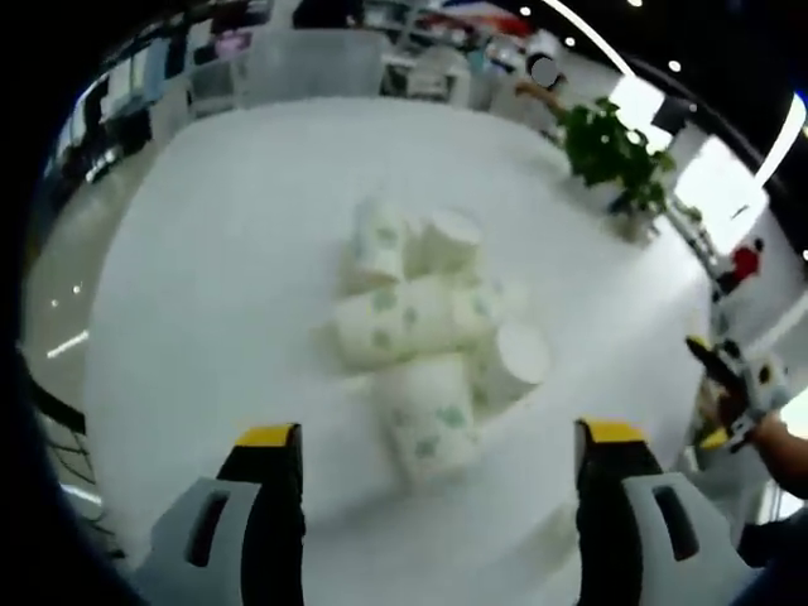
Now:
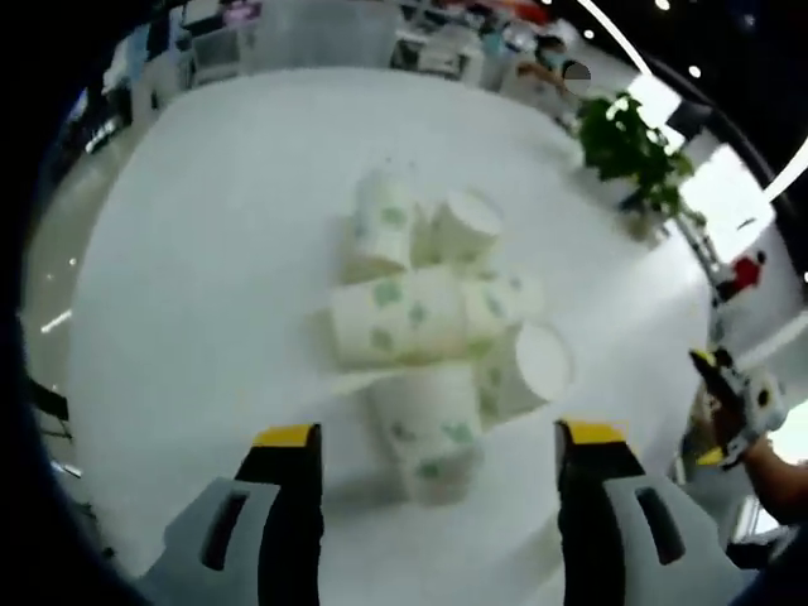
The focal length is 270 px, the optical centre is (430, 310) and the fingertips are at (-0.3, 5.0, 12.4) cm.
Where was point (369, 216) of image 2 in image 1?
[366, 237]
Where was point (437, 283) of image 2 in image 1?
[427, 291]
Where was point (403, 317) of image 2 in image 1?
[398, 321]
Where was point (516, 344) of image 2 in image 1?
[498, 336]
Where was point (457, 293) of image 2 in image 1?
[446, 299]
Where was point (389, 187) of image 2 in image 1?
[382, 210]
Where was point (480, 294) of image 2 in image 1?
[467, 299]
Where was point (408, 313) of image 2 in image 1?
[402, 317]
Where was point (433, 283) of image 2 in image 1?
[424, 291]
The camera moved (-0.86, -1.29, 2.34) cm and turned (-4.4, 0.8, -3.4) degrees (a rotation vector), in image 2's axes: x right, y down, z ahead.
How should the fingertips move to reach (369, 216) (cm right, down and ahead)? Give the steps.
Same point in image 1: (366, 237)
Lens distortion: small
With the camera's turn undone = (366, 237) rotated by (4.4, -0.8, 3.4) degrees = (366, 210)
Parallax in y = 210 - 216 = -6 px, too small to triangulate
Depth by eye: about 19.6 cm
Right of the camera: about -4.8 cm
Down from the camera: about -7.2 cm
Offset = (right, down, depth) - fingertips = (-4.8, -7.2, 19.6) - (-0.3, 5.0, 12.4) = (-4.5, -12.2, 7.2) cm
Would the fingertips close on that exact spot? no
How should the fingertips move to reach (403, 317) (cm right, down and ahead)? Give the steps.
Same point in image 1: (398, 321)
Lens distortion: small
With the camera's turn undone = (398, 321) rotated by (4.4, -0.8, 3.4) degrees = (394, 298)
Parallax in y = 298 - 317 = -19 px
Pixels from centre = 298 - 310 = -12 px
Depth = (focal length * move down - pixels from centre * move ahead) / parallax = (270 * (-1.29) - (-12) * 2.34) / (-19) = (-348.3 - (-28.08)) / (-19) = -320.22 / (-19) = 16.9 cm
Right of the camera = (x - centre x) * depth / focal length = (403 - 430) * 16.9 / 270 = -1.7 cm
Down from the camera = (y - centre y) * depth / focal length = (317 - 310) * 16.9 / 270 = 0.4 cm
Offset = (right, down, depth) - fingertips = (-1.7, 0.4, 16.9) - (-0.3, 5.0, 12.4) = (-1.4, -4.6, 4.5) cm
Would the fingertips close on that exact spot? no
